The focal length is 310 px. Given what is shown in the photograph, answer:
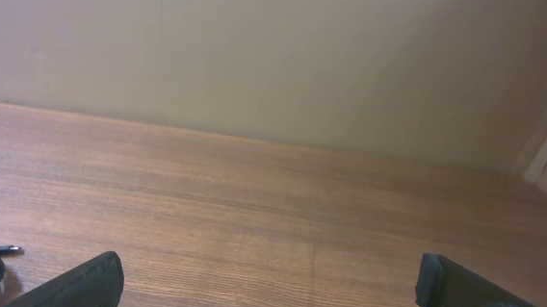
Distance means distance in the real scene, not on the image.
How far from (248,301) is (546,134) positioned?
67.5cm

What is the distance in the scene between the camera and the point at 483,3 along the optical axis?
0.52 meters

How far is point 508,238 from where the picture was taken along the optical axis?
0.44m

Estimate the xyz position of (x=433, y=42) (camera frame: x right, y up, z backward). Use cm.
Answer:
(28.5, 19.7, -55.0)

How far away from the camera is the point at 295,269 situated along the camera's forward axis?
1.100 feet

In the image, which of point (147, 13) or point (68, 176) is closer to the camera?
point (68, 176)

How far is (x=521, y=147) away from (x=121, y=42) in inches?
31.84

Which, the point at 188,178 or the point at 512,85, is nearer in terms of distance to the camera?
the point at 188,178

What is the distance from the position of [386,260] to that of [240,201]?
0.20 metres

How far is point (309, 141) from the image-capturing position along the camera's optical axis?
2.097ft

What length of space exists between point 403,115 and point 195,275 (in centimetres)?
48.7

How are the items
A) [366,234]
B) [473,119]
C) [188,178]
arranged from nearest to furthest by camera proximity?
[366,234], [188,178], [473,119]

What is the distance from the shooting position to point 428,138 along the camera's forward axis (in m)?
0.63

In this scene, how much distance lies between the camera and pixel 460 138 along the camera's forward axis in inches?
24.57

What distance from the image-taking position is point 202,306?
0.28m

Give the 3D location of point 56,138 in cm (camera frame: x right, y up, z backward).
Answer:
(-36.4, 2.6, -52.1)

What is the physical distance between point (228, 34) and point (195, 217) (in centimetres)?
33.9

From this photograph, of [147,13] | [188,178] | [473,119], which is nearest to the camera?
[188,178]

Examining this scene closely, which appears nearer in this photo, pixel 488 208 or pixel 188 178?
pixel 188 178

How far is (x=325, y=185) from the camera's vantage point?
50.5 centimetres

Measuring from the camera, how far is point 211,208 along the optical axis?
0.41 meters

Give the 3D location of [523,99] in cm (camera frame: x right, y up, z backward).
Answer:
(47.6, 10.3, -58.6)

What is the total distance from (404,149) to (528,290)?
1.082 ft
